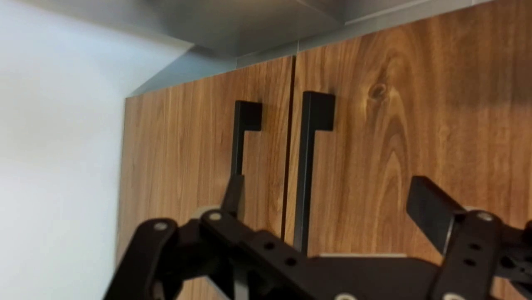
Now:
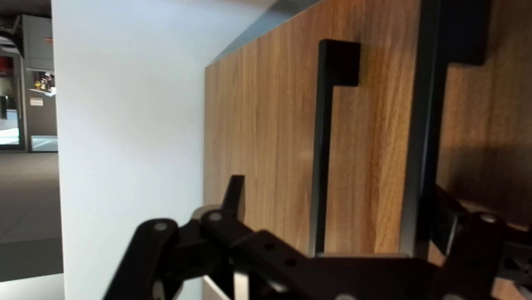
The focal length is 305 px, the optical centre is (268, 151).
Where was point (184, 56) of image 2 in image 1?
[105, 85]
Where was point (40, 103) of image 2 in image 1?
out of view
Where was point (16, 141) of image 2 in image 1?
out of view
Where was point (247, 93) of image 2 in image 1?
[172, 126]
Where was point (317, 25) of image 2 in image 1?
[233, 85]
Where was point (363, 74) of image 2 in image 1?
[264, 123]
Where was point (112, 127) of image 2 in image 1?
[19, 151]
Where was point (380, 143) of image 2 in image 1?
[274, 169]
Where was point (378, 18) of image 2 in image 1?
[272, 90]
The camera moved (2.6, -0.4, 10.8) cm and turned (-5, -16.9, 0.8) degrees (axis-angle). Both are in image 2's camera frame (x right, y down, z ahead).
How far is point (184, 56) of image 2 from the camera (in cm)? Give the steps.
Same point in image 1: (105, 85)
Lens distortion: small
With the camera's turn undone = (105, 85) rotated by (5, 16.9, -0.8) degrees = (204, 66)
Shift in x = 204 - 184 = 20 px
Pixels from centre = 204 - 268 = -64 px
Depth = (focal length * move right - pixels from centre * move ahead) / shift = (305 * 2.6 - (-64) * 10.8) / 20 = (793 - (-691.2)) / 20 = 1484.2 / 20 = 74.2 cm
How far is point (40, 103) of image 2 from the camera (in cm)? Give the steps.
Same point in image 1: out of view, so can't triangulate
Estimated depth: about 629.1 cm
